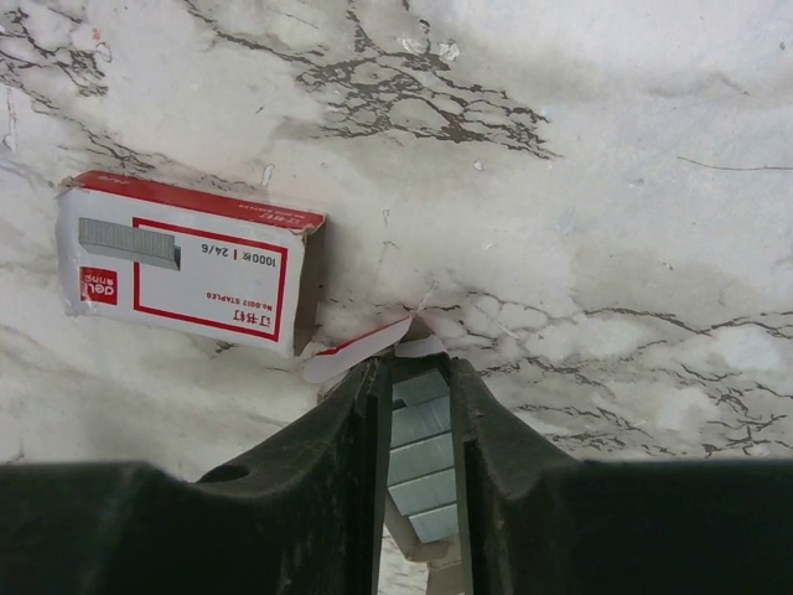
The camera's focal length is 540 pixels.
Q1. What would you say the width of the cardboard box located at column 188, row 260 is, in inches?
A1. 1.5 in

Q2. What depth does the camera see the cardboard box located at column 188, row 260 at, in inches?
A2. 5.7 in

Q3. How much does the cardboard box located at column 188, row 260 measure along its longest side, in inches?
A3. 2.7 in

